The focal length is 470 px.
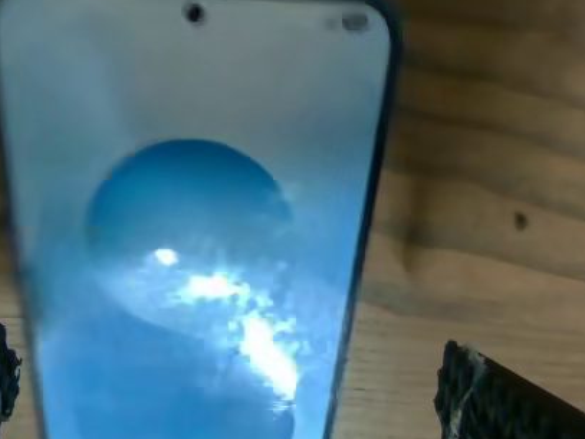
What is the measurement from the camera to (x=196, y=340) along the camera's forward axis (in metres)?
0.105

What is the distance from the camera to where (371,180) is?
98 mm

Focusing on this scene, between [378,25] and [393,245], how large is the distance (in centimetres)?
5.2

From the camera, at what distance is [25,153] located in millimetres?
83

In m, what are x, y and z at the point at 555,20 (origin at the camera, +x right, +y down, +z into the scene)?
(0.053, -0.040, 0.101)

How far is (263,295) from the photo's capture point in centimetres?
10.3

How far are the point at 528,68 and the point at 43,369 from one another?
0.127m

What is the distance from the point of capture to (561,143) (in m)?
0.112

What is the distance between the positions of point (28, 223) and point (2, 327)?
3.6cm

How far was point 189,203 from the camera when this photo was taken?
3.61 inches

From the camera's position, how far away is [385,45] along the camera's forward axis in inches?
3.41

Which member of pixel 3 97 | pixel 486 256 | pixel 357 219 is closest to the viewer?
pixel 3 97

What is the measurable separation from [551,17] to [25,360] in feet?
0.469

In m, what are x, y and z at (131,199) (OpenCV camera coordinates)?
(-0.032, -0.004, 0.090)

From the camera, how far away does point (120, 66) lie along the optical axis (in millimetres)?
80

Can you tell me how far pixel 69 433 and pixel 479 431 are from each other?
0.094 m

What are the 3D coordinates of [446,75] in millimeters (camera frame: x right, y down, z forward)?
(32, -30, 101)

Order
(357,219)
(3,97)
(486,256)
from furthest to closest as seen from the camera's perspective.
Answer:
(486,256) → (357,219) → (3,97)

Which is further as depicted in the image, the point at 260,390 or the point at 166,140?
the point at 260,390

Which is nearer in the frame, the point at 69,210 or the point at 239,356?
the point at 69,210

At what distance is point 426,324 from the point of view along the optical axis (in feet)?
0.416

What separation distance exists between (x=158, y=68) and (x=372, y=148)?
4.4 centimetres
